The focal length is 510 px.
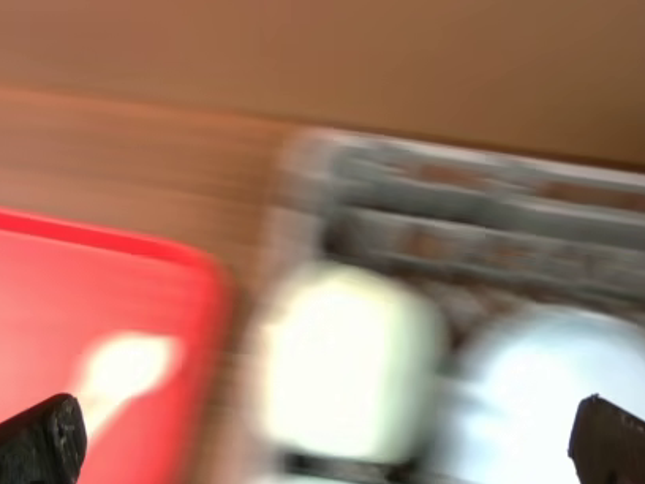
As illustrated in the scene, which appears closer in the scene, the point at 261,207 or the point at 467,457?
the point at 467,457

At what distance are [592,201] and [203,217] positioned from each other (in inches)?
12.28

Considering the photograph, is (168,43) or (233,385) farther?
(168,43)

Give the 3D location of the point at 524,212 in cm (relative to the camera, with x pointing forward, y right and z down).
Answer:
(37.9, 15.0, -2.2)

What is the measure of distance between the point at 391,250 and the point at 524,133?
0.577 feet

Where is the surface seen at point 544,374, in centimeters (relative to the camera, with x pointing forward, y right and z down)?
(33.7, 14.6, 8.7)

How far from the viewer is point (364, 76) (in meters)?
0.43

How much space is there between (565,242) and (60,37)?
0.45 metres

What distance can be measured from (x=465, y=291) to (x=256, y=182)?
0.677 feet

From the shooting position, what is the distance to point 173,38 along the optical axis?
0.42 m

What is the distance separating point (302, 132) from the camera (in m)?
0.49

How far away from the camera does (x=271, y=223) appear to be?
17.70 inches

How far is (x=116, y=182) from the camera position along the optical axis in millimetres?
469

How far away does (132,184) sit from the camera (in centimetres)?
46.8

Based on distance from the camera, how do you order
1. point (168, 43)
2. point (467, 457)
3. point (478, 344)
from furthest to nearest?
point (168, 43) > point (478, 344) > point (467, 457)

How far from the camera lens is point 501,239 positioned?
1.312 ft

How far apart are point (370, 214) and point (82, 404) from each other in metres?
0.26

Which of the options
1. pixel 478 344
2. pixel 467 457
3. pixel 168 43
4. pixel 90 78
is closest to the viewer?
pixel 467 457

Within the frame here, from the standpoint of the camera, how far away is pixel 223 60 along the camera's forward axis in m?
0.44

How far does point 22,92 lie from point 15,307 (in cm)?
23.1

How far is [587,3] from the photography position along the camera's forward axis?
341mm

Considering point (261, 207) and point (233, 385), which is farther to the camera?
point (261, 207)

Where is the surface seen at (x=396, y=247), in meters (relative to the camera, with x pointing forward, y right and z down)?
(0.401, 0.058, 0.004)
